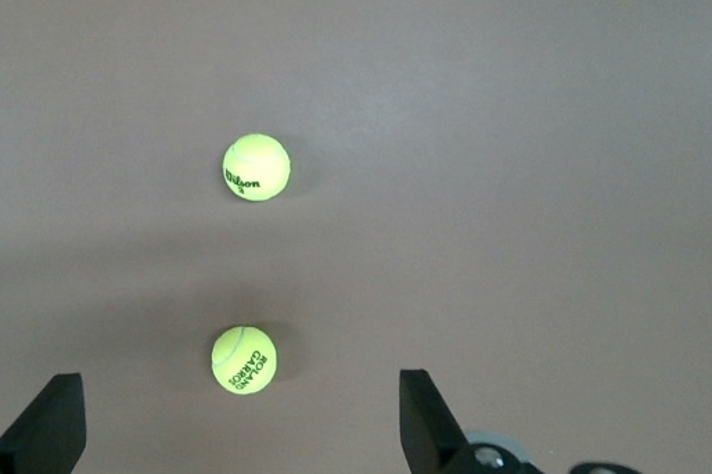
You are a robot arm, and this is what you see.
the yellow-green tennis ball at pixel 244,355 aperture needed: 64 millimeters
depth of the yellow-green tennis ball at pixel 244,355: 529 millimeters
